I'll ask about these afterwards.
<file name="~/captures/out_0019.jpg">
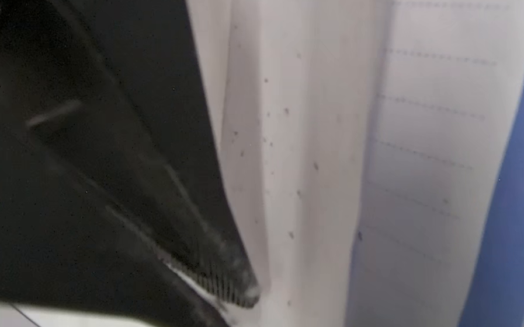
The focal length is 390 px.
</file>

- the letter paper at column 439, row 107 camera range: 0.076 m
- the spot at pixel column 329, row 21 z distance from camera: 0.095 m
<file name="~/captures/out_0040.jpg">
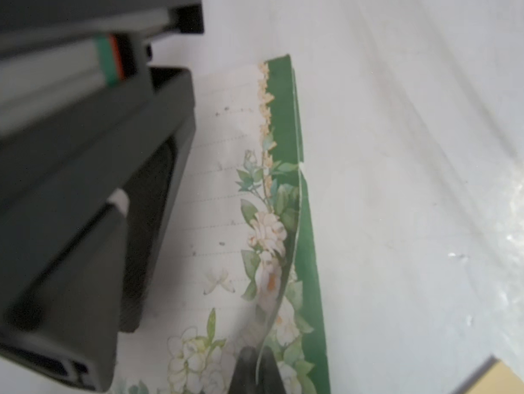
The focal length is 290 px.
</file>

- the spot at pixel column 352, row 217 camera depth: 0.100 m
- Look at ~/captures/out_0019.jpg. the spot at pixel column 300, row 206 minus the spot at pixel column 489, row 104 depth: 0.036 m
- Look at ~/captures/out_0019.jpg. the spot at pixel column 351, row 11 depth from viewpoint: 0.090 m
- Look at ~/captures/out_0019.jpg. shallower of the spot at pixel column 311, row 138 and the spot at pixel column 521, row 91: the spot at pixel column 521, row 91
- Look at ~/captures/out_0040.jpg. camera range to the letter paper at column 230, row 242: 0.107 m
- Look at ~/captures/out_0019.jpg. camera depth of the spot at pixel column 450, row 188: 0.075 m
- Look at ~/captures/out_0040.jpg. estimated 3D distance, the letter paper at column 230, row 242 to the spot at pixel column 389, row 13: 0.100 m
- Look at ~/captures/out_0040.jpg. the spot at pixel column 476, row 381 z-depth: 0.086 m
